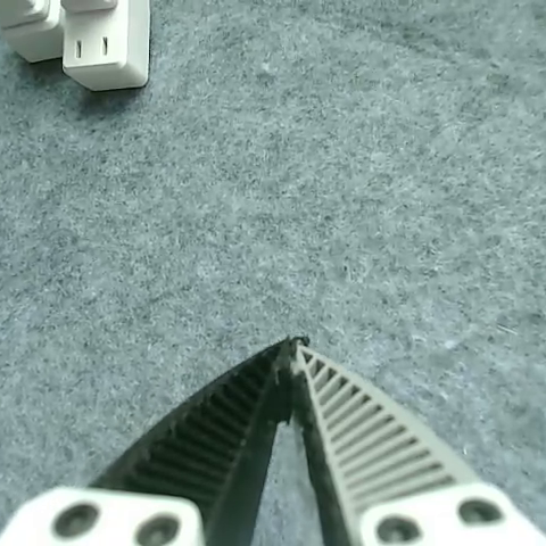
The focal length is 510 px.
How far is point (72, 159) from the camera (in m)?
0.219
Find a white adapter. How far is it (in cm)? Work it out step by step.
Pixel: (105, 39)
Edges: (63, 45), (148, 45)
Span in the image = 148 - 63 = 85 px
Physical span ≈ 3.3 cm
Distance = focal length × physical span / span in the image = 510 × 3.3 / 85 = 19.8 cm
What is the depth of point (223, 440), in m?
0.097
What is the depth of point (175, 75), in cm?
21.7
